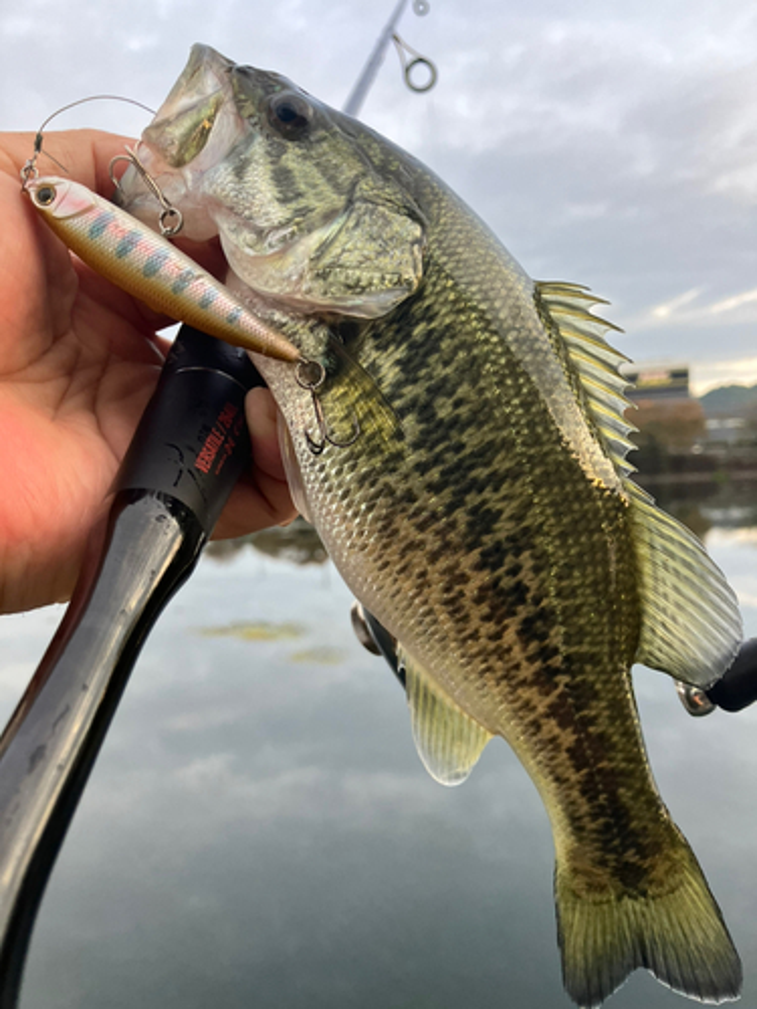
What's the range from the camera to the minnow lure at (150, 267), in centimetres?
15.5
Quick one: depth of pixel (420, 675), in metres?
0.182
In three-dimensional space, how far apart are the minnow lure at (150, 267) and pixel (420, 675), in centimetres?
9.8
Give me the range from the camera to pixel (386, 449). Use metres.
0.173
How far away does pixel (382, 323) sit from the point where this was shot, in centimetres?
17.9
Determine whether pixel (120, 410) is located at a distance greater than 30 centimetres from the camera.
no
